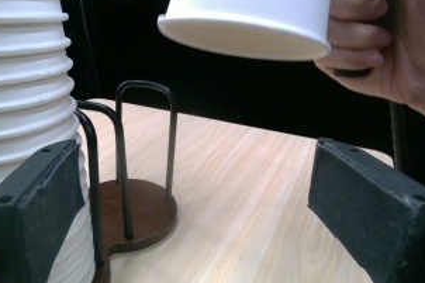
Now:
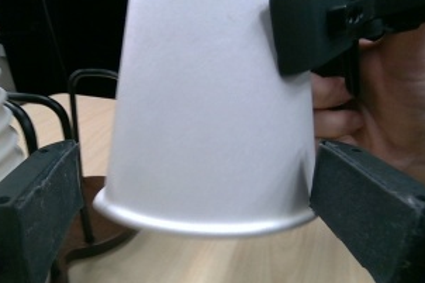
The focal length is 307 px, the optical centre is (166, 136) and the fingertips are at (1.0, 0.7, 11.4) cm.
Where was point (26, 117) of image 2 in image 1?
[89, 124]
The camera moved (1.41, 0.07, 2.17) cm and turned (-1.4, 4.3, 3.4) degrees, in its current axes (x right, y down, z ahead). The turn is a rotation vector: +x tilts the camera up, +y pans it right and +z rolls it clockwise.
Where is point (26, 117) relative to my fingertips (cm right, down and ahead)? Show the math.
In image 1: (89, 124)
Lens distortion: small
Without the rotation = (89, 124) rotated by (1.4, -4.3, -3.4) degrees = (63, 122)
Shift in x = 63 - 26 = 37 px
Pixels from centre = 63 - 166 = -103 px
Depth = (focal length * move right - pixels from centre * move ahead) / shift = (307 * 1.41 - (-103) * 2.17) / 37 = (432.87 - (-223.51)) / 37 = 656.38 / 37 = 17.7 cm
Right of the camera = (x - centre x) * depth / focal length = (26 - 166) * 17.7 / 307 = -8.1 cm
Down from the camera = (y - centre y) * depth / focal length = (117 - 136) * 17.7 / 307 = -1.1 cm
From the fingertips = (right, down, depth) - fingertips = (-8.1, -1.1, 17.7) - (1.0, 0.7, 11.4) = (-9.1, -1.8, 6.3) cm
Would the fingertips close on that exact spot? no
